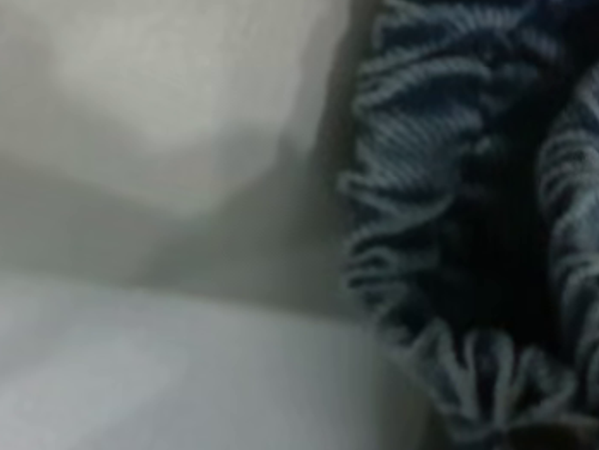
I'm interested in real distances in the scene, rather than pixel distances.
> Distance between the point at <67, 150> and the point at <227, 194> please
Roughly 2.5 centimetres.
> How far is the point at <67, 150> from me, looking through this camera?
Roughly 11.5 centimetres.
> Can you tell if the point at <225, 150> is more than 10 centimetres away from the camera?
Yep.
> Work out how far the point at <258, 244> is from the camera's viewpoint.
Roughly 13.9 centimetres.
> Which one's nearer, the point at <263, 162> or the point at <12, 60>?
The point at <12, 60>.
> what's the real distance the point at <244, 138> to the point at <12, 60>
Roughly 3.4 centimetres.
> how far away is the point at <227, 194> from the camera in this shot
Roughly 13.3 centimetres.
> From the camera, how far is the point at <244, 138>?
Roughly 13.1 centimetres.
